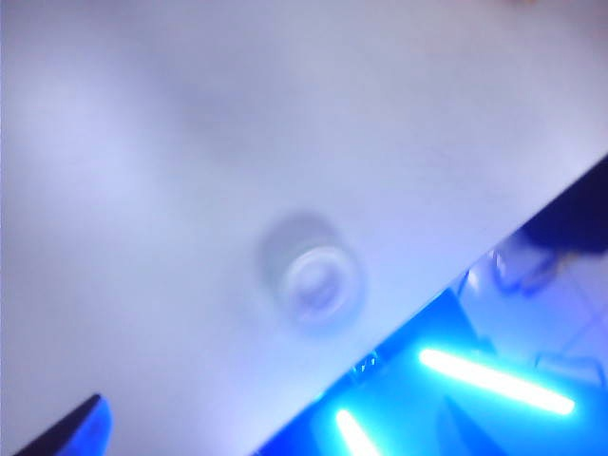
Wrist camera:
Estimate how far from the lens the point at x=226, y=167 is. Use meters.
0.206 m
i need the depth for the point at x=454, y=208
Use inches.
9.4 in
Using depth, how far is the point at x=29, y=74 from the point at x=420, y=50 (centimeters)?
18.9 cm
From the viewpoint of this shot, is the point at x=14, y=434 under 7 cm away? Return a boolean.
False
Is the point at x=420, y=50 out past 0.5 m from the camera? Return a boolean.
False
